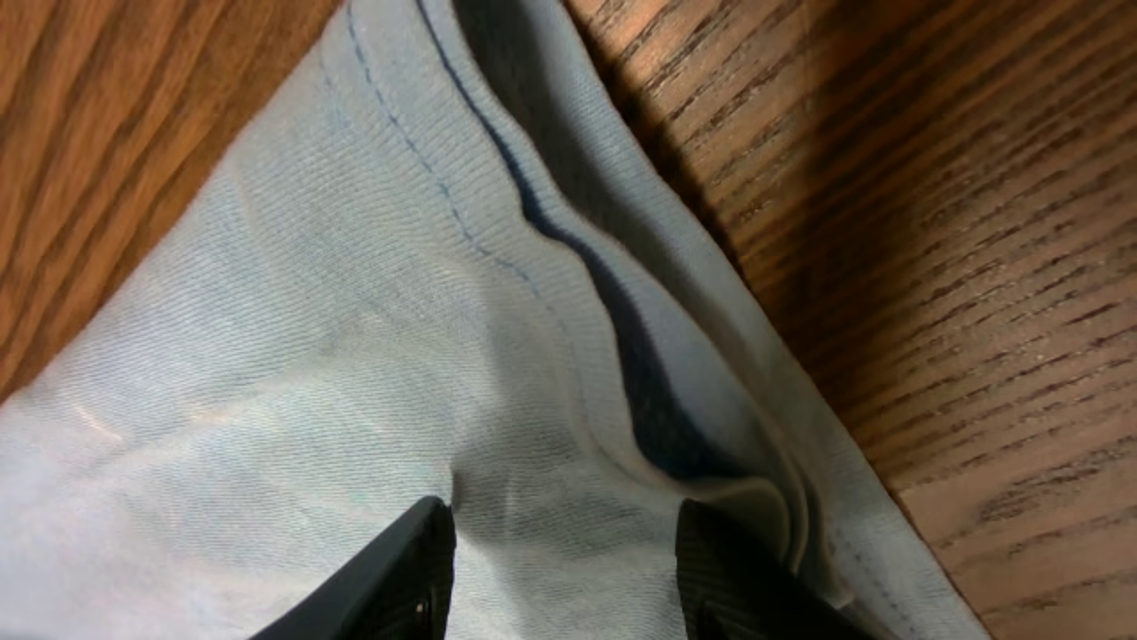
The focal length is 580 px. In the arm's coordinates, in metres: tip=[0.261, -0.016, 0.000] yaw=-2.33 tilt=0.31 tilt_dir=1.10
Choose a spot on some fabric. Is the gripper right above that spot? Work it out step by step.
Fabric: at (436, 312)
Spot straight below the gripper: (575, 494)
Gap right in the picture: about -0.024 m
Gap up in the picture: about 0.032 m
Picture right, in the arm's axes = (cos(yaw), sin(yaw)) = (cos(-2.33), sin(-2.33)) = (-0.688, -0.725)
Picture up, in the arm's axes = (-sin(yaw), cos(yaw)) = (0.725, -0.688)
Move = gap right * picture right + gap up * picture up = -0.024 * (-0.688, -0.725) + 0.032 * (0.725, -0.688) = (0.040, -0.005) m
Goal = tip + move = (0.261, -0.016) + (0.040, -0.005) = (0.301, -0.021) m
Length of the move = sqrt(0.040^2 + (-0.005)^2) = 0.040 m
Lined up (within 0.02 m)? 0.040 >= 0.02, so no
